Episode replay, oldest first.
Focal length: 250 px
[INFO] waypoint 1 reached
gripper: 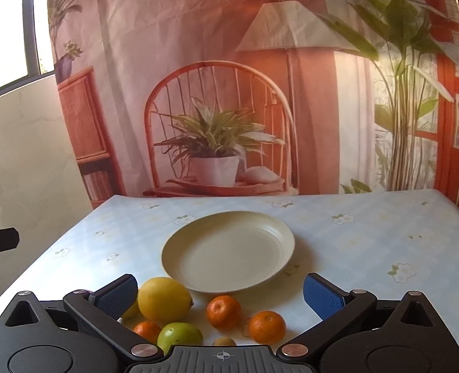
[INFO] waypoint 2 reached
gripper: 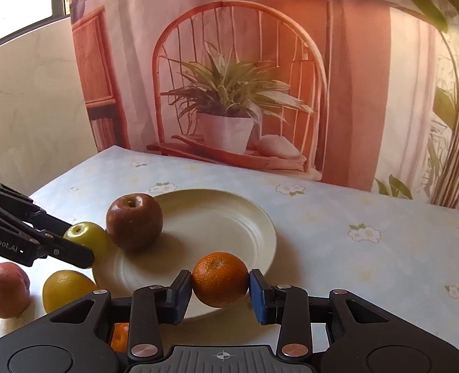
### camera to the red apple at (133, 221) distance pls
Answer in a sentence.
From where the picture was taken, the red apple at (133, 221) is about 10.2 inches away.

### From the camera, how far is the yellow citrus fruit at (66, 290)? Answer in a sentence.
The scene depth at the yellow citrus fruit at (66, 290) is 6.6 inches.

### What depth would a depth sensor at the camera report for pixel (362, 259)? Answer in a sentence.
The range from the camera to pixel (362, 259) is 10.2 inches.

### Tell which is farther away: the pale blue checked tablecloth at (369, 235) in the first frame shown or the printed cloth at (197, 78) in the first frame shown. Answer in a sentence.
From the camera's viewpoint, the farther of the pale blue checked tablecloth at (369, 235) in the first frame shown and the printed cloth at (197, 78) in the first frame shown is the printed cloth.

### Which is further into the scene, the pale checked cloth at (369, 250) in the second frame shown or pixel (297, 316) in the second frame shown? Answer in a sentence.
When the pale checked cloth at (369, 250) in the second frame shown and pixel (297, 316) in the second frame shown are compared by camera distance, the farther is the pale checked cloth at (369, 250) in the second frame shown.

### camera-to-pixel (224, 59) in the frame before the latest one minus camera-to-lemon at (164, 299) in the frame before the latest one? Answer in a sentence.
Measured from the camera, pixel (224, 59) in the frame before the latest one sits behind the lemon at (164, 299) in the frame before the latest one by 12.2 inches.

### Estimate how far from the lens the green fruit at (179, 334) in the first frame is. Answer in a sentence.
Judging by eye, the green fruit at (179, 334) in the first frame is 8.0 inches from the camera.

